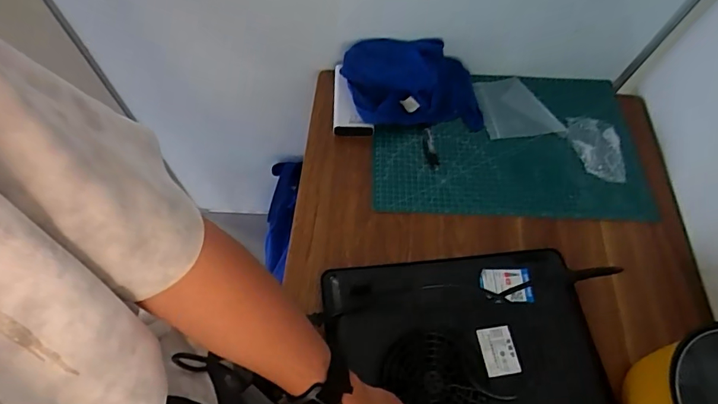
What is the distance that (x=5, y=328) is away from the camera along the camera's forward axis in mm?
209

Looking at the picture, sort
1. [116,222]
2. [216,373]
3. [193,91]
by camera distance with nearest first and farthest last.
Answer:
[116,222]
[216,373]
[193,91]

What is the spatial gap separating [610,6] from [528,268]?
0.454 meters

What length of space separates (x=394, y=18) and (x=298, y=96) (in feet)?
1.069

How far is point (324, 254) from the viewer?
65.3 cm

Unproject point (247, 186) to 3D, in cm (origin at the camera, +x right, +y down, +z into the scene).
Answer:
(-30.6, -4.1, 124.1)

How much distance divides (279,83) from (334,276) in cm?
52.0

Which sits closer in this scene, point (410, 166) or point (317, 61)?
point (410, 166)

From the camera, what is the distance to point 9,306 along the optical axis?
20.8 centimetres

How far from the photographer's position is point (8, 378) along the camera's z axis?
0.682ft

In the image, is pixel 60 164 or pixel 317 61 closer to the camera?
pixel 60 164

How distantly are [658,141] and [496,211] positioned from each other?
14.51 inches

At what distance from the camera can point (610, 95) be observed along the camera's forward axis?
0.877 meters

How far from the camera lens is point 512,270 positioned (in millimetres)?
595

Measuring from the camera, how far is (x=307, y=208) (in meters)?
0.691

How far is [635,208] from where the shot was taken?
2.462ft

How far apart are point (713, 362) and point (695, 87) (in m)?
0.508

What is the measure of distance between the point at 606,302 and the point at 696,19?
0.488 meters

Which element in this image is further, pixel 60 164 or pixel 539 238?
pixel 539 238

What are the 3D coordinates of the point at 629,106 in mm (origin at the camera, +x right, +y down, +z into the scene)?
(520, -184, 875)

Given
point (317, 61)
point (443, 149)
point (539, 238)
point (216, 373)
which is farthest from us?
point (317, 61)

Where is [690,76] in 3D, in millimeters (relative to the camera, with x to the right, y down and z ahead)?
(583, -220, 799)

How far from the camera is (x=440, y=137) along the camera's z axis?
769mm
